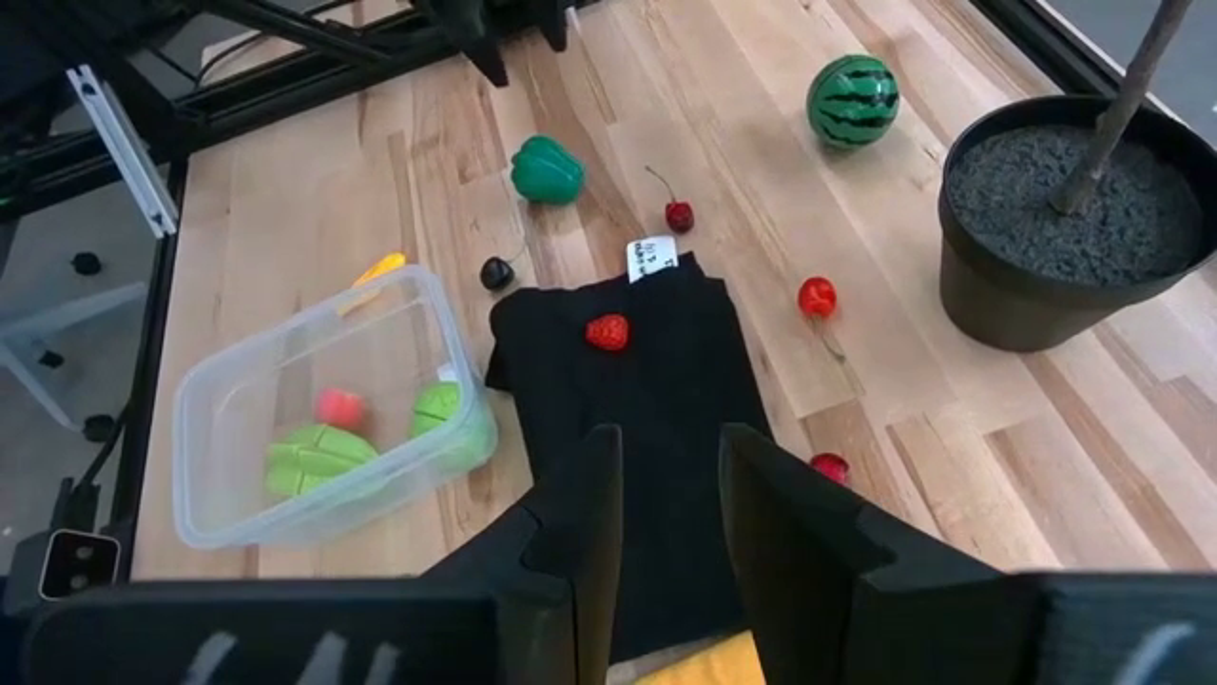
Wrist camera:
### the watermelon seen at (850, 99) how wide
It's about 60 mm across.

### I want to know how far the watermelon seen at (850, 99) is from the camera.
I'd say 414 mm.

### How much distance separates the camera from the strawberry seen at (605, 332)?
Its depth is about 399 mm.

